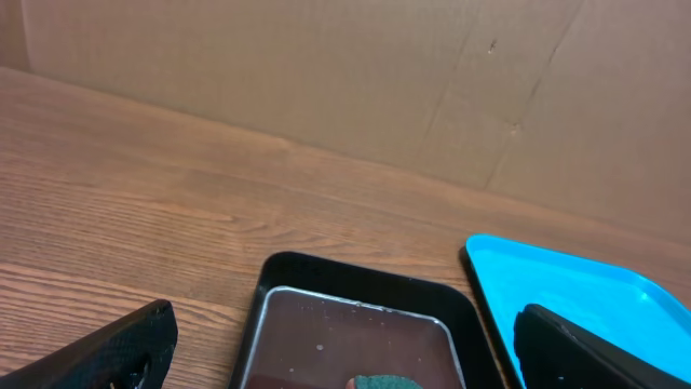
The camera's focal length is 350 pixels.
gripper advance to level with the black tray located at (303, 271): 18 cm
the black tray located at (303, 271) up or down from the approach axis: down
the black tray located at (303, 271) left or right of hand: left
